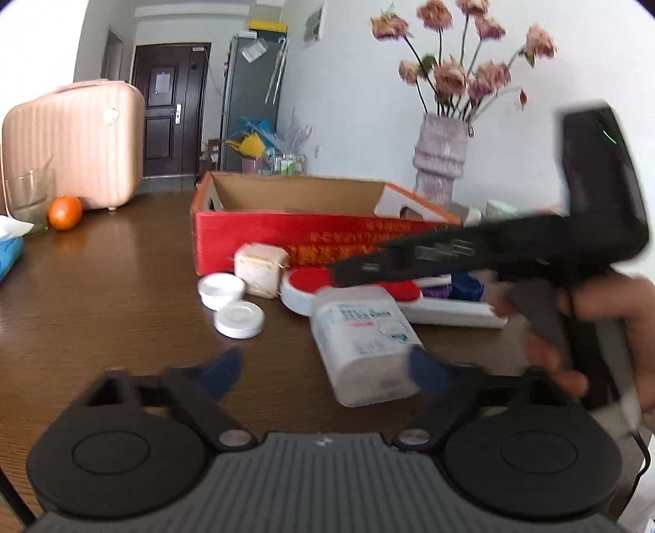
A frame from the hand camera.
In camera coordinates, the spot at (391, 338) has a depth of 19.1cm.
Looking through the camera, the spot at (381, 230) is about 34.2cm away.
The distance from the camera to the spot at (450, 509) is 3.7cm.
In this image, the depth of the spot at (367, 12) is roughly 121.6cm.
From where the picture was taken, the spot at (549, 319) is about 11.9cm away.
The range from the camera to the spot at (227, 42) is 343.1cm.
